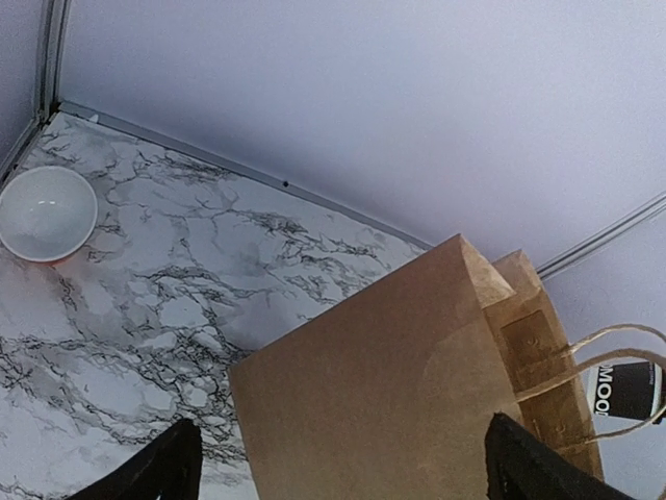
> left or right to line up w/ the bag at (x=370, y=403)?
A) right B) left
A
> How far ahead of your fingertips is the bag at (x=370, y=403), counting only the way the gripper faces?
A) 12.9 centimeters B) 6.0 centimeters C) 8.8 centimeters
C
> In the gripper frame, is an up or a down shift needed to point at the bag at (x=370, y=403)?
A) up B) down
B
